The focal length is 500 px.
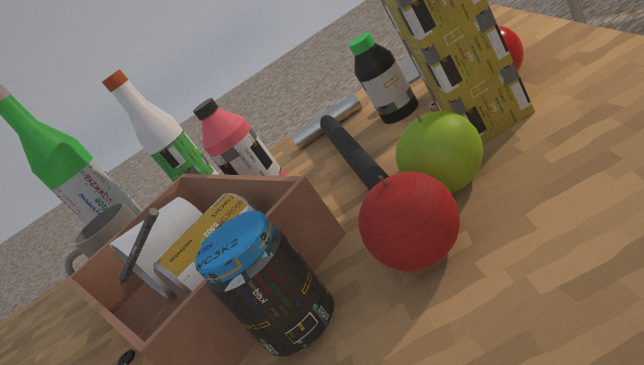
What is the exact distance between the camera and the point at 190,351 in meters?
0.400

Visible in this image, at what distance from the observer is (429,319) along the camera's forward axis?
1.145 ft

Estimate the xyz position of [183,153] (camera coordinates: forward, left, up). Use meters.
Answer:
(0.720, 0.199, 0.041)

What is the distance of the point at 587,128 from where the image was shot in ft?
1.368

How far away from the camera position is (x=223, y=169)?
651 millimetres

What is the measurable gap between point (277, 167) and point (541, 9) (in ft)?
7.210

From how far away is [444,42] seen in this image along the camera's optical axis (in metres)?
0.438

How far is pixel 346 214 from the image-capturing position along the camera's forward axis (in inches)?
20.58

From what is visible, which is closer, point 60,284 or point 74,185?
point 74,185

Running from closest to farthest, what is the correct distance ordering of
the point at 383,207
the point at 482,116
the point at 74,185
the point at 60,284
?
the point at 383,207, the point at 482,116, the point at 74,185, the point at 60,284

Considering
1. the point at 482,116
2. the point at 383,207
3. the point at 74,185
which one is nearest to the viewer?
the point at 383,207

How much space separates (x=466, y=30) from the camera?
1.433 ft

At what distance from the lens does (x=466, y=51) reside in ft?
1.458

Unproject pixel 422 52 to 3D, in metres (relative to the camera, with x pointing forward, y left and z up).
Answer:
(0.452, -0.091, 0.117)

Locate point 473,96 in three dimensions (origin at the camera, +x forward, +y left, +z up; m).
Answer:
(0.462, -0.140, 0.079)

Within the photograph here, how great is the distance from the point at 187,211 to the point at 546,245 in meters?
0.394

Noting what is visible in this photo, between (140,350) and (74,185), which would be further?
(74,185)

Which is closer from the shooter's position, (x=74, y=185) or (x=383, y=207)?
(x=383, y=207)

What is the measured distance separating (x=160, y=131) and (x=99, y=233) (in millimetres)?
159

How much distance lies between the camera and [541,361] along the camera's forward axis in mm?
280

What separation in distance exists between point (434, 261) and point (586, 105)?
0.688 ft

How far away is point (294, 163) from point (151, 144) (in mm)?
202

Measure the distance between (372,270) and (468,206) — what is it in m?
0.097
